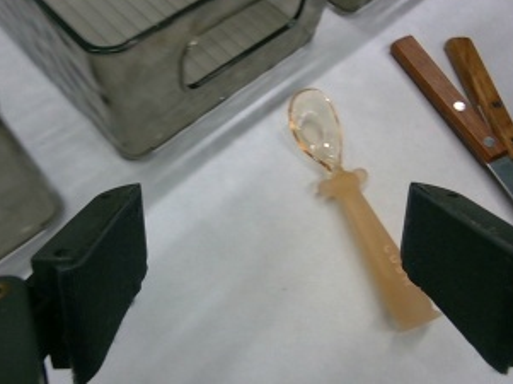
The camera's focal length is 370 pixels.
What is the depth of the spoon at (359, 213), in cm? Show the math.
Physical size ≈ 14.0 cm
Edges: (297, 92), (417, 326)
Apparent size = √((417 − 297)² + (326 − 92)²) = 263 px
Depth = focal length × physical size ÷ apparent size = 370 × 14.0 ÷ 263 = 19.7 cm
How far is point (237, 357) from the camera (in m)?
0.16
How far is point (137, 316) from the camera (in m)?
0.16
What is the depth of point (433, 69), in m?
0.23
